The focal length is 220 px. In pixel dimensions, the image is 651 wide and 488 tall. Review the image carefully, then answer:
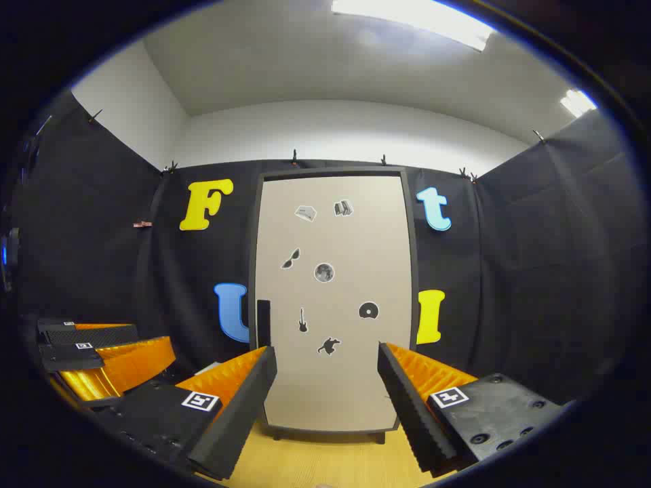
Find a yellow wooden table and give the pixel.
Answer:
[321, 461]

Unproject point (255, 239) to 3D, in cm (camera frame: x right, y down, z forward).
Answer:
(-15.2, -1.1, 46.0)

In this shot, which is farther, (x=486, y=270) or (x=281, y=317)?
(x=486, y=270)

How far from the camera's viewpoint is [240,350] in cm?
80.7

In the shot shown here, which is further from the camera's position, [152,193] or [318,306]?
[152,193]

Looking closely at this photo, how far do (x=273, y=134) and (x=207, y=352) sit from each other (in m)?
1.80

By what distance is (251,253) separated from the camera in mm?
450

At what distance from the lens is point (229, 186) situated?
1015mm

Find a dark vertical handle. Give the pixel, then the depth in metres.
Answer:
(262, 324), 0.397 metres

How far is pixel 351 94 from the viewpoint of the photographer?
64.55 inches

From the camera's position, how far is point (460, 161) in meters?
1.46

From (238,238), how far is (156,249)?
1.654 feet

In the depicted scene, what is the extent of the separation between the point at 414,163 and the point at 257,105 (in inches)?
67.49

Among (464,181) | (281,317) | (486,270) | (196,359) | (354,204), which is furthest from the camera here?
(464,181)

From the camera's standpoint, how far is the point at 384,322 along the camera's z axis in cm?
39.1

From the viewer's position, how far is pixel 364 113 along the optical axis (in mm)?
1630

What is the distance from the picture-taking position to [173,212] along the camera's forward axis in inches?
38.38

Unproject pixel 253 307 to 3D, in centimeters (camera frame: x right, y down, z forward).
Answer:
(-14.6, 14.7, 41.1)

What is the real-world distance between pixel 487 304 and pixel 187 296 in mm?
1488
